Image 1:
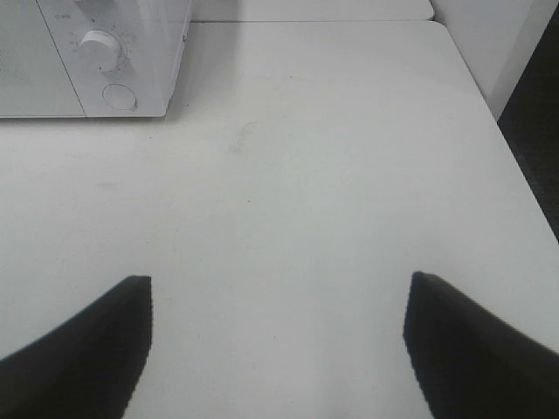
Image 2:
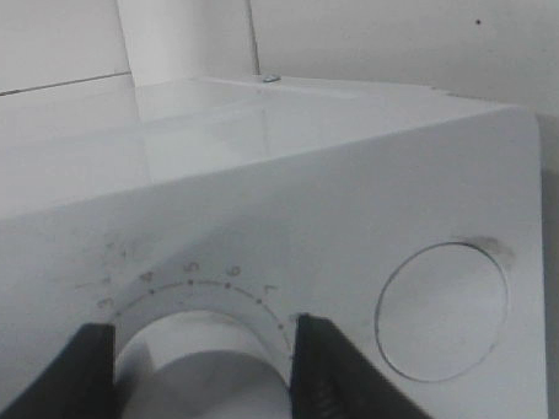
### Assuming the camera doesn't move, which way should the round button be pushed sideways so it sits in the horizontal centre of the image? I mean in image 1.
right

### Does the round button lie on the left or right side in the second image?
right

